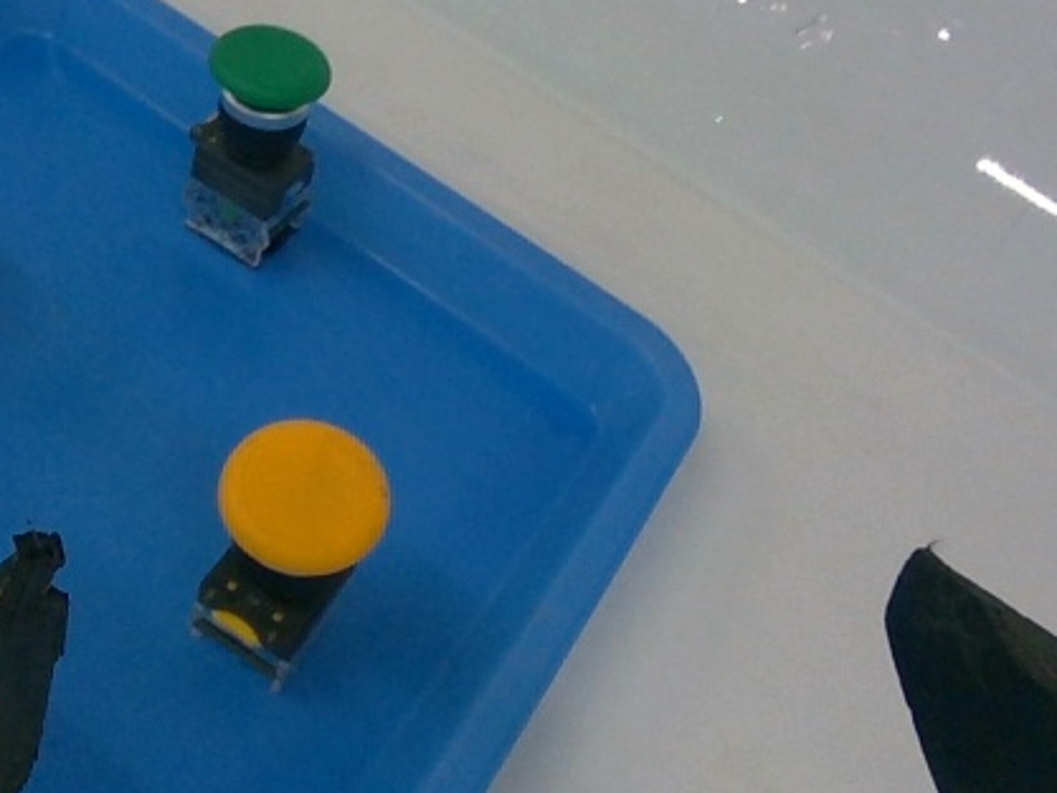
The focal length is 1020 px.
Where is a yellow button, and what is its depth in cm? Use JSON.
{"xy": [302, 485], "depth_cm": 22.2}
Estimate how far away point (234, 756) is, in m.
0.255
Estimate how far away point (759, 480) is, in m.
0.357
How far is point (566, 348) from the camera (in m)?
0.354
